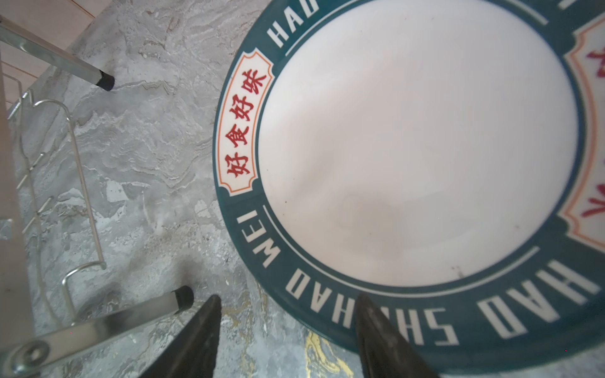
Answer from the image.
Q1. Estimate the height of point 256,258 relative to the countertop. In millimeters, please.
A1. 21

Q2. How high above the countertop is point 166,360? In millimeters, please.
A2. 81

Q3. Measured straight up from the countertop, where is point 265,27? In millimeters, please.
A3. 21

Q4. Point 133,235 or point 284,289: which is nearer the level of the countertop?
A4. point 133,235

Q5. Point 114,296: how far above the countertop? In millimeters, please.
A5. 0

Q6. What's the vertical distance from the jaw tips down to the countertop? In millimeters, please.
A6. 36

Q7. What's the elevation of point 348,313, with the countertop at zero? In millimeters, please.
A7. 17

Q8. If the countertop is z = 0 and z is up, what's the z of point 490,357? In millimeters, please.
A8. 21

